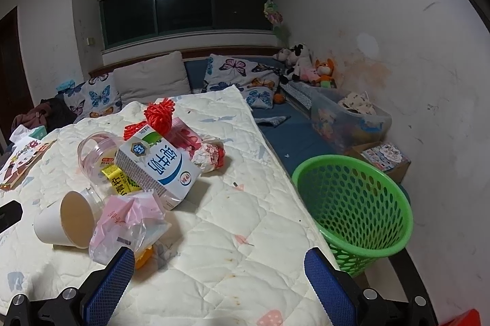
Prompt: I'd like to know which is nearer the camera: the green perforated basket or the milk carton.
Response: the milk carton

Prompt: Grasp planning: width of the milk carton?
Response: approximately 71 millimetres

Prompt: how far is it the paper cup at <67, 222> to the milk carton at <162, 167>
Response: approximately 144 millimetres

